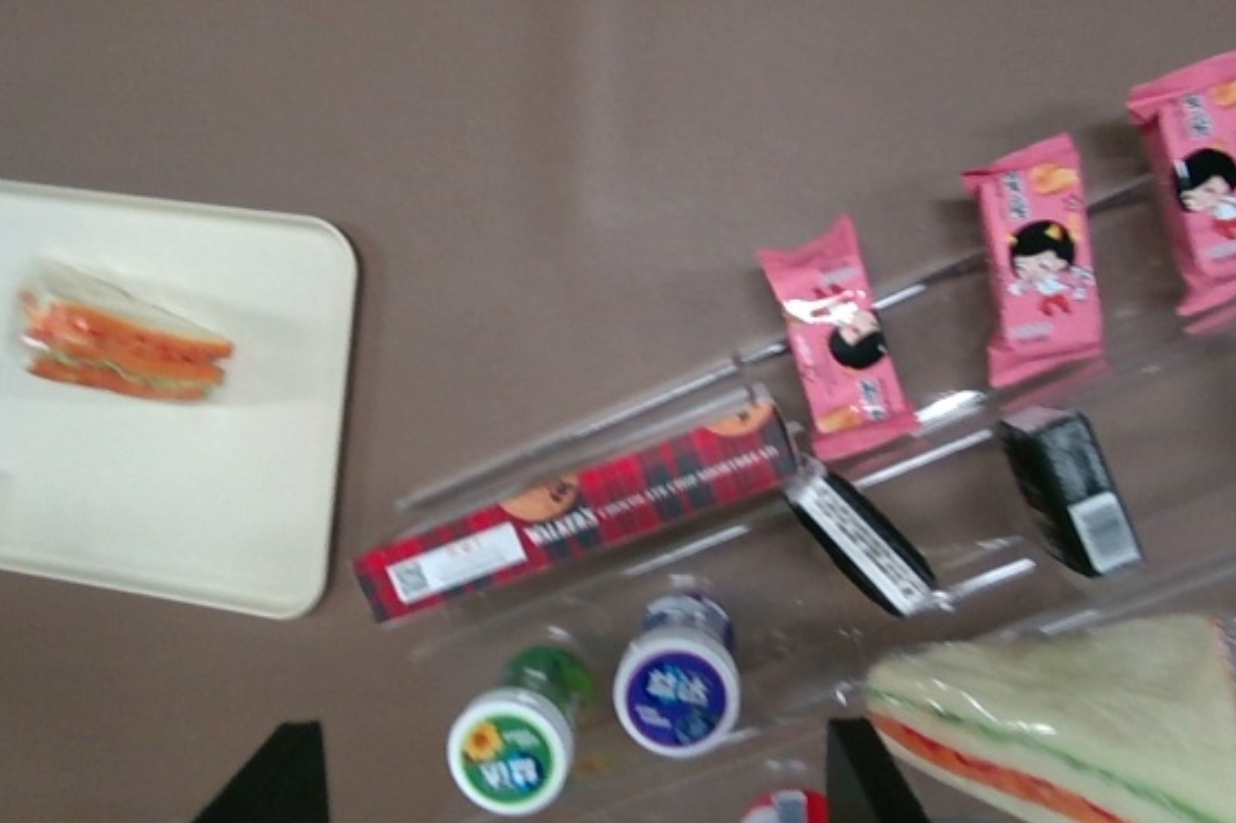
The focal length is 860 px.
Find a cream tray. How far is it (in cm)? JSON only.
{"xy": [165, 475], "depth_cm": 58.2}
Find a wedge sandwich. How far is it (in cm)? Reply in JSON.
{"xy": [1095, 735], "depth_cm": 30.2}
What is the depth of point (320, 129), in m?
0.55
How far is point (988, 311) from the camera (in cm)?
50.7
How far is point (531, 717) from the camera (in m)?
0.38
